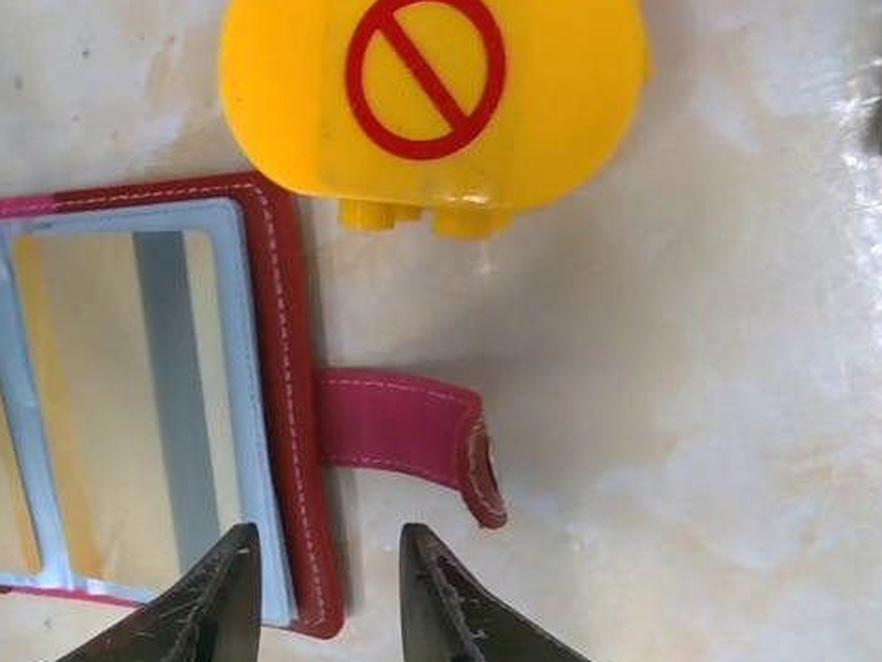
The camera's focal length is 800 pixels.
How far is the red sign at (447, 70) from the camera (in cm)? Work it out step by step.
Actual size ≈ 2.3 cm
Opposite edges: (344, 70), (503, 70)
Apparent size = 503 - 344 = 159 px
Distance from the camera = focal length × actual size / apparent size = 800 × 2.3 / 159 = 11.6 cm
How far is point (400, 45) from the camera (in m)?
0.114
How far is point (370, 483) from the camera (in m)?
0.175
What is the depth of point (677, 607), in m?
0.159
